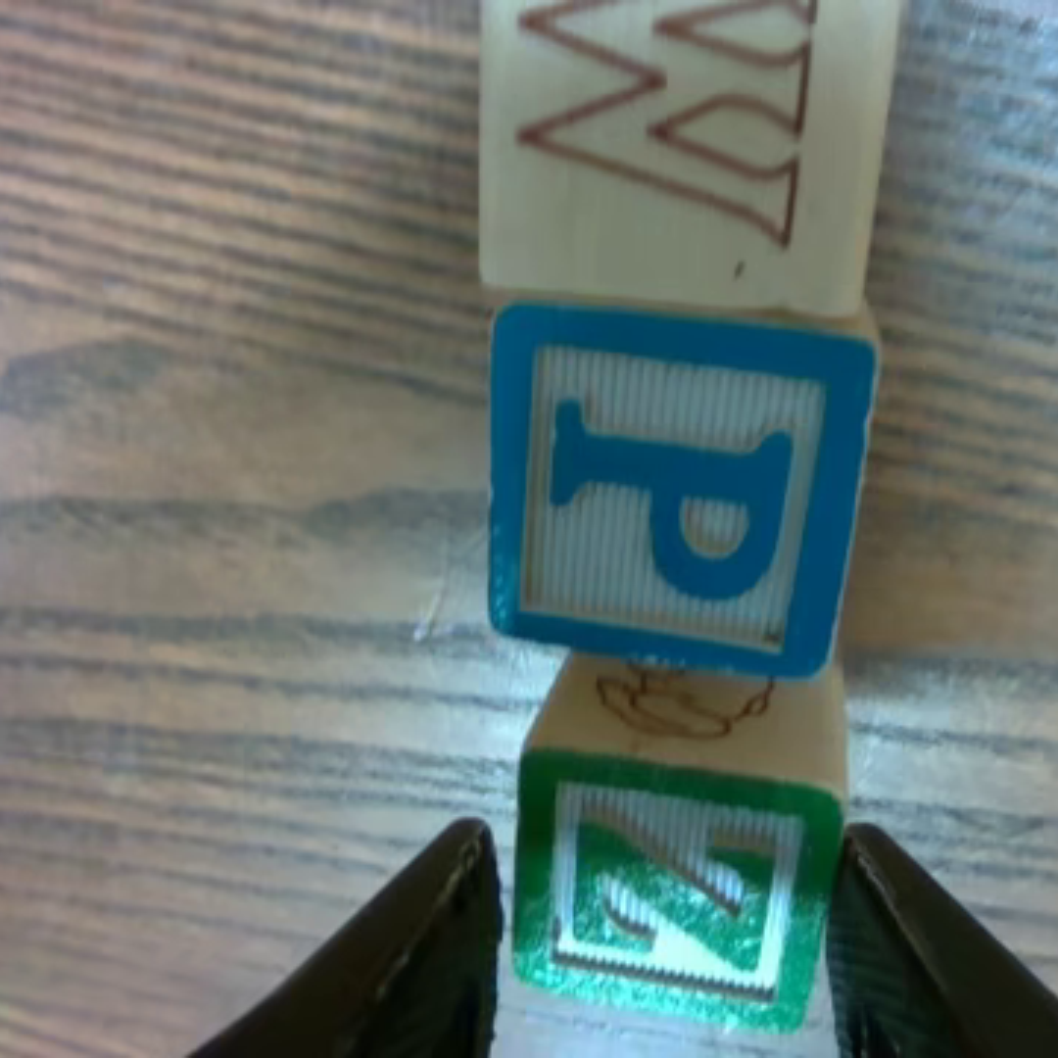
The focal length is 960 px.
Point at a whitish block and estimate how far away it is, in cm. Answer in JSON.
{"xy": [683, 113], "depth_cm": 6.7}
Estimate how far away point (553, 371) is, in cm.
7.5
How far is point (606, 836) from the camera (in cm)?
8.9
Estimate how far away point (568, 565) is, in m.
0.080
